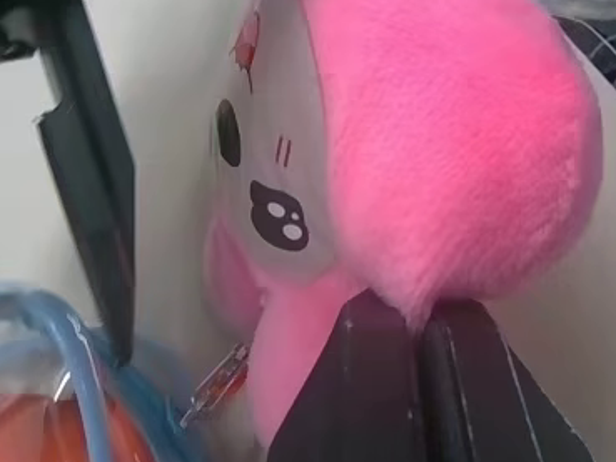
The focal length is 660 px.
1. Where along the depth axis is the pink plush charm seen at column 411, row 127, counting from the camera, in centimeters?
8.4
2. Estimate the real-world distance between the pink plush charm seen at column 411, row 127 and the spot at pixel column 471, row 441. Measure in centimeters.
4.1
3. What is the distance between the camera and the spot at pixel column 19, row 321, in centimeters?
18.7
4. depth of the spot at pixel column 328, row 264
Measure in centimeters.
10.5
